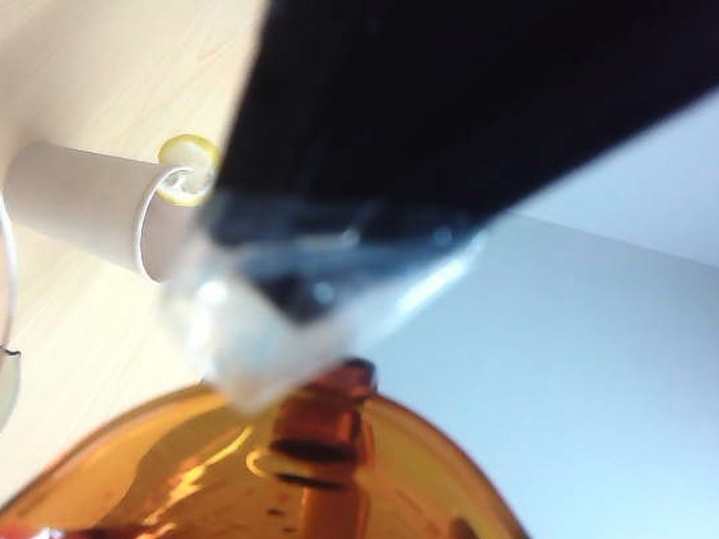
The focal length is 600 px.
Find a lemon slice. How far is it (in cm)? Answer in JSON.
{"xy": [190, 150], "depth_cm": 35.8}
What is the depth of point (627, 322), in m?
1.09
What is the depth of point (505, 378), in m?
1.03
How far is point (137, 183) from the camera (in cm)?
32.9
